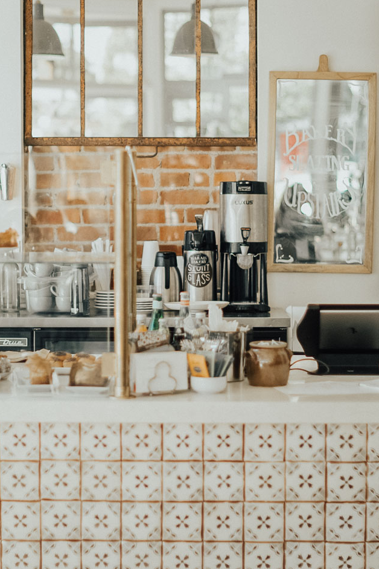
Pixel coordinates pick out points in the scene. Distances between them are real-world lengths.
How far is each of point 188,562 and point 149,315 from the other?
1.20 meters

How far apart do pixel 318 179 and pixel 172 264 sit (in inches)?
33.4

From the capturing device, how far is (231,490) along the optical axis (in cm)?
259

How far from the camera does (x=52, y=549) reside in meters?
2.62

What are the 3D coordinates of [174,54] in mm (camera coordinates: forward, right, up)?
(4395, -71, 1114)

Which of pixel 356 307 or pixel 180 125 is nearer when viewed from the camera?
pixel 356 307

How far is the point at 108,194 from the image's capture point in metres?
2.60

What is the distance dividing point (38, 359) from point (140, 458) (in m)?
0.40

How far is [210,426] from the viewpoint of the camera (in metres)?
2.57

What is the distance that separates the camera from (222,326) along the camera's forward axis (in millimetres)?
2751

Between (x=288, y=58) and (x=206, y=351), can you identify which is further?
(x=288, y=58)

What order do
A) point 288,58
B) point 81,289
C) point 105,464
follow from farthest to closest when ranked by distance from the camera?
1. point 288,58
2. point 81,289
3. point 105,464

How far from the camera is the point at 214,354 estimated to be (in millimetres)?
2634

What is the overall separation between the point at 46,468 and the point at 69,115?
228 cm

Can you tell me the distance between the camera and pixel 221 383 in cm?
263

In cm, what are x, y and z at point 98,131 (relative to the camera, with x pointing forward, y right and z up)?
(446, -44, 75)

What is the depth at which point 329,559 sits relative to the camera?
2.62 metres

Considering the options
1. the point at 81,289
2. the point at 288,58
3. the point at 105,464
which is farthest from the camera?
the point at 288,58

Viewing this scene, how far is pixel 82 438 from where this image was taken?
257cm

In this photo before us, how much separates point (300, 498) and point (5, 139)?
8.11ft

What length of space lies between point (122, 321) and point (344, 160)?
2135 mm

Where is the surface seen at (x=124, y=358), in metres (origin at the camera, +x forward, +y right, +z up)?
(2.58, -0.18, -0.20)

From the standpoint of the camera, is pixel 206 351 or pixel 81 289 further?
pixel 81 289
